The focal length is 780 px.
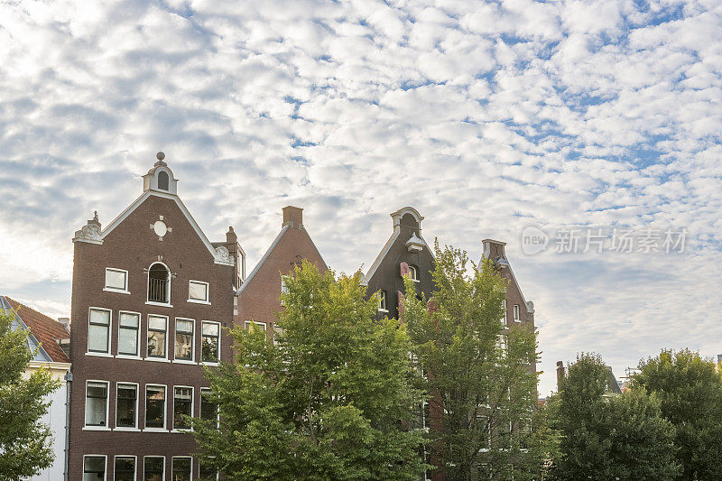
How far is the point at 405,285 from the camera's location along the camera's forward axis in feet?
141

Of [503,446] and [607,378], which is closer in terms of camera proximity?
[503,446]

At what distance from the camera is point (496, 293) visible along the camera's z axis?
1592 inches

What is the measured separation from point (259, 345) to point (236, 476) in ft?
18.5

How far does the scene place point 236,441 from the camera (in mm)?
32250

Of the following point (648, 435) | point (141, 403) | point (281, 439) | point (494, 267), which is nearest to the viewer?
point (281, 439)

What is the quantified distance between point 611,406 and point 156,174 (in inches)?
1155

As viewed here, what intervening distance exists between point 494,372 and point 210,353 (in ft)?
48.2

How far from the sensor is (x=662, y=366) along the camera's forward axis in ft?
172

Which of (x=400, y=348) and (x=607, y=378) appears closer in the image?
(x=400, y=348)

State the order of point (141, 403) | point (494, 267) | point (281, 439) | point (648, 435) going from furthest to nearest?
1. point (494, 267)
2. point (648, 435)
3. point (141, 403)
4. point (281, 439)

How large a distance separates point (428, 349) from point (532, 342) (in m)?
5.30

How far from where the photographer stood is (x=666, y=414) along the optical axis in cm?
5116

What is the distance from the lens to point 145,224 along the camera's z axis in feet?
130

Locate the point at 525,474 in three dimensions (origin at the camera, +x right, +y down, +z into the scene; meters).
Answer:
(8.11, 11.51, 38.34)

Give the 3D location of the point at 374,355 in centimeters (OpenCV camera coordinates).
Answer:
(56, 491, 3334)

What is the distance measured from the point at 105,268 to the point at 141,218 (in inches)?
128

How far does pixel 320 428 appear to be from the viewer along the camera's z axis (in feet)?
111

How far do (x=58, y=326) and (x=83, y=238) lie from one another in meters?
7.21

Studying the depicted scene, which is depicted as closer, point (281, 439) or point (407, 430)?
point (281, 439)

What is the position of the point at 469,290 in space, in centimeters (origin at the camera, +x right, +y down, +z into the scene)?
(581, 265, 4156)

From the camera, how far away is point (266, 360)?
34.6 m

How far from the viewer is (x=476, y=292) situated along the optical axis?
4159cm
